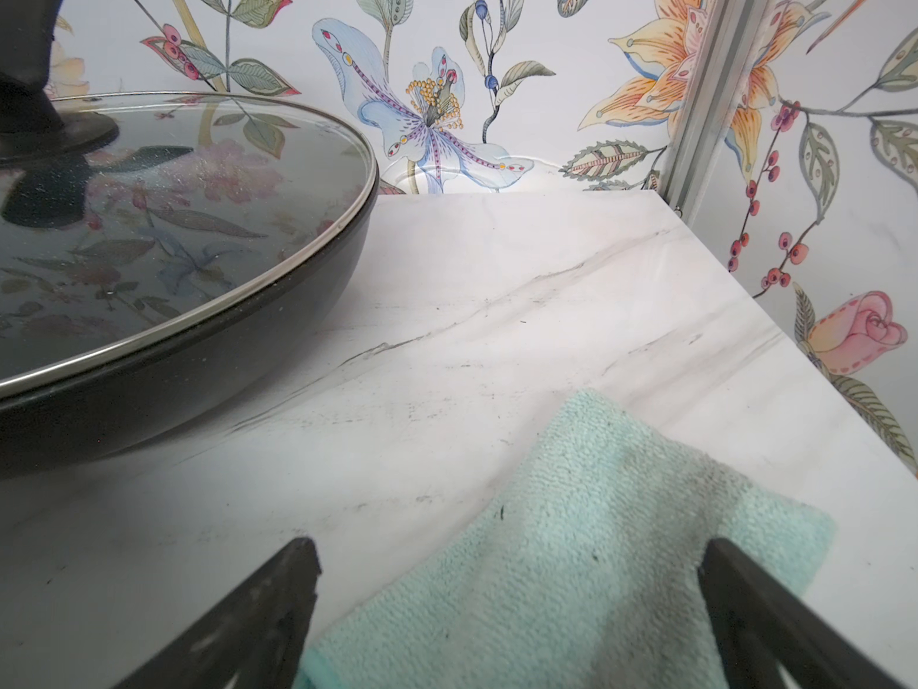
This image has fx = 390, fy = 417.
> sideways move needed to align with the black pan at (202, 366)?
Left by 11.5 centimeters
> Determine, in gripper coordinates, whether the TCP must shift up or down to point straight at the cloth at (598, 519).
Down
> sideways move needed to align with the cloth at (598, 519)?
Right by 3.1 centimeters
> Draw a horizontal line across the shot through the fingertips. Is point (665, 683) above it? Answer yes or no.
No
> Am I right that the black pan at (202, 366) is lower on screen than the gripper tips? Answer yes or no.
No
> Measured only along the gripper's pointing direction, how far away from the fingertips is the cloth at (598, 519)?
Approx. 3.4 centimeters
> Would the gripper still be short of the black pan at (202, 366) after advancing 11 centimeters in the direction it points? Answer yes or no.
No
